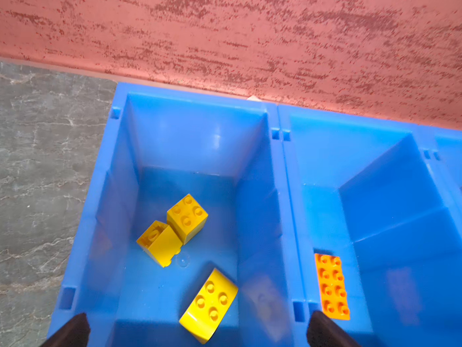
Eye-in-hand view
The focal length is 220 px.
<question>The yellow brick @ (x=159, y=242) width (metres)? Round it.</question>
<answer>0.04 m</answer>
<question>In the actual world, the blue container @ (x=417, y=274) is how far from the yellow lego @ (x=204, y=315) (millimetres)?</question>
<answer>203 mm</answer>
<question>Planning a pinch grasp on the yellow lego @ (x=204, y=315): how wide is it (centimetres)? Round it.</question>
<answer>3 cm</answer>
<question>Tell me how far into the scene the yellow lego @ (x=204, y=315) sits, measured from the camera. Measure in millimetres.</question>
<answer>215 mm</answer>
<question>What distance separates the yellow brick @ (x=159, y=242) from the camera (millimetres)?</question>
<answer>231 mm</answer>
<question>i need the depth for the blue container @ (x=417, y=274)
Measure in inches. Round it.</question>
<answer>8 in</answer>
